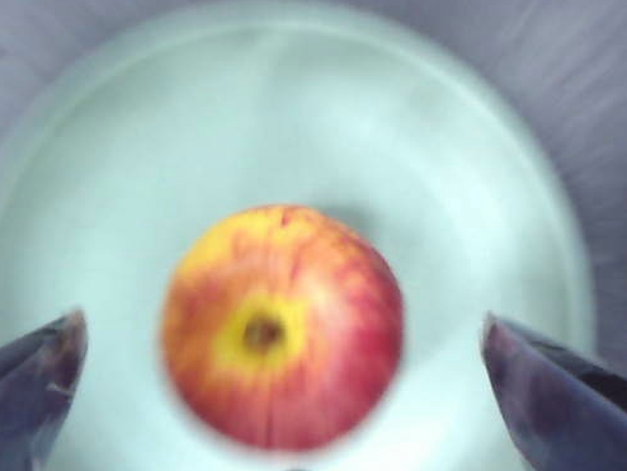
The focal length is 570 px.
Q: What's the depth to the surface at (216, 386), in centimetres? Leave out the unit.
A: 14.0
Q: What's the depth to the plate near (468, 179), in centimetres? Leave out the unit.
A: 19.6
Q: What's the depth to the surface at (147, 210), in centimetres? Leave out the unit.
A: 20.7
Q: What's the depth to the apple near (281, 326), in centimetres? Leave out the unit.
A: 13.7
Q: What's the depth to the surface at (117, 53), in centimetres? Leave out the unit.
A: 21.0
